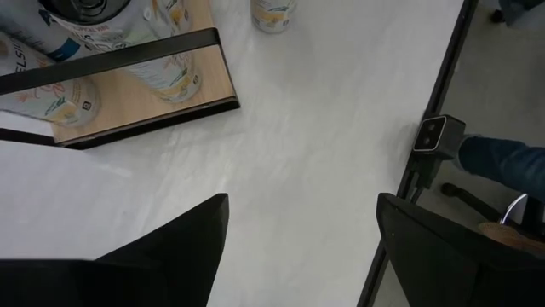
1. How far sideways must you move the gripper to be aligned with the can near <267, 16>?
1.9 cm left
2. Distance of the can near <267, 16> from the lens?
31.9 cm
